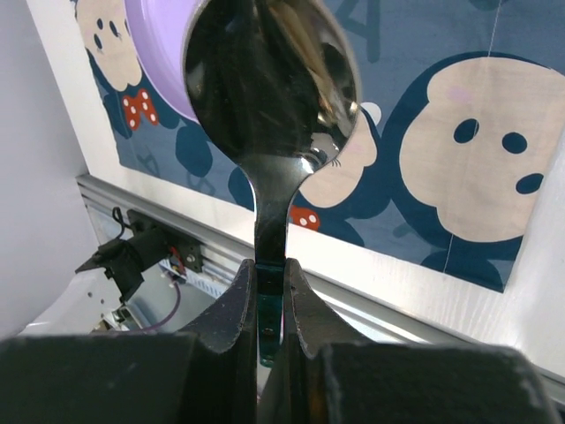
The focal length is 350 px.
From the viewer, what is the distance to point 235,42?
93 millimetres

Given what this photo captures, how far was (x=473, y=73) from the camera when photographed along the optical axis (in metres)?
0.233

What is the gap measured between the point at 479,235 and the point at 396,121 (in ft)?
0.378

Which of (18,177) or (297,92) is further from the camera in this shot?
(18,177)

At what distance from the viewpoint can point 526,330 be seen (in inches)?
11.71

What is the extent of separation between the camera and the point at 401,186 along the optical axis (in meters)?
0.305

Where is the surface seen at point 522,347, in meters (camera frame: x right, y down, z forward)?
(0.216, 0.119, 0.307)

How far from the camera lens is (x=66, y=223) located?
0.785 m

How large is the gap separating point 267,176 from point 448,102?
0.200 metres

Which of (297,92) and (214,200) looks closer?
(297,92)

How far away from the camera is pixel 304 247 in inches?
16.56

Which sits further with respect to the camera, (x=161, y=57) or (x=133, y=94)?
(x=133, y=94)

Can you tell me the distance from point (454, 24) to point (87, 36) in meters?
0.487

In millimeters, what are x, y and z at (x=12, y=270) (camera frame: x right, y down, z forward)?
(-571, 118, 724)

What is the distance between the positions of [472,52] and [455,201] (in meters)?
0.112

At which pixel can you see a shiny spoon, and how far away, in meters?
(269, 79), 0.097 meters

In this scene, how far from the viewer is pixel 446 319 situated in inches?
13.54

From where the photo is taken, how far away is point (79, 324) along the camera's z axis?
43.9 centimetres
